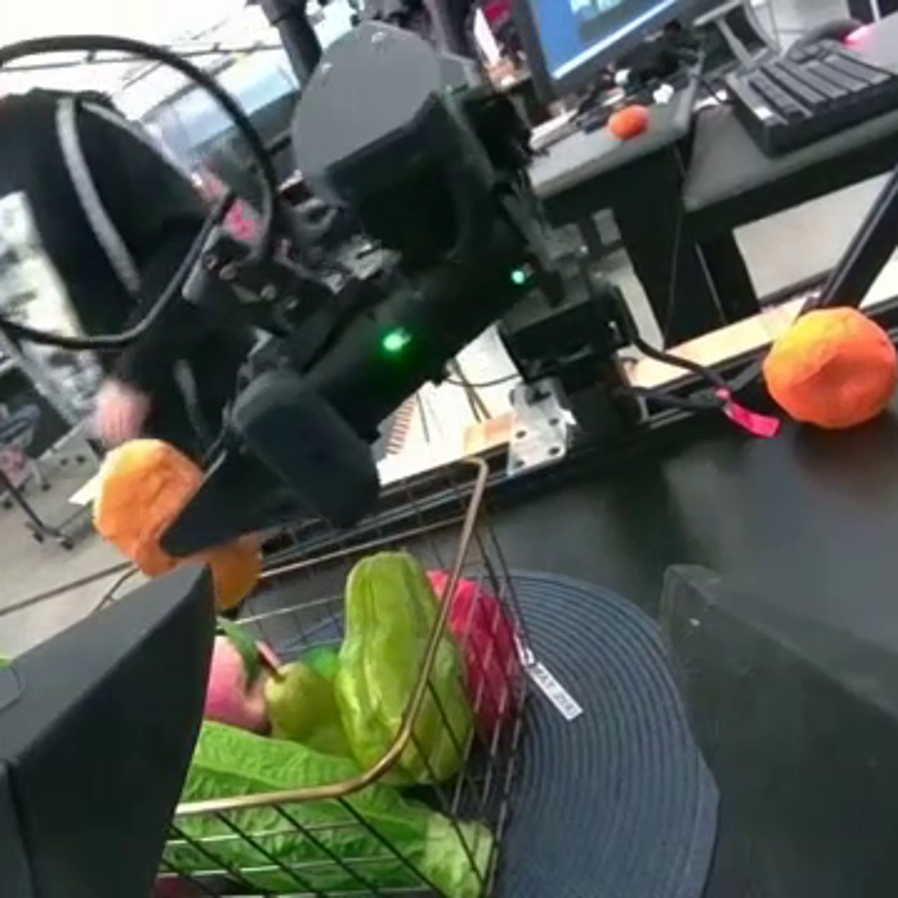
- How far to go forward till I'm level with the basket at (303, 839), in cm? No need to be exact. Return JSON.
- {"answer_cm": 17}
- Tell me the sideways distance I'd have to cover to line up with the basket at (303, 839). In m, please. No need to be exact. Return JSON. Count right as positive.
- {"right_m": -0.04}
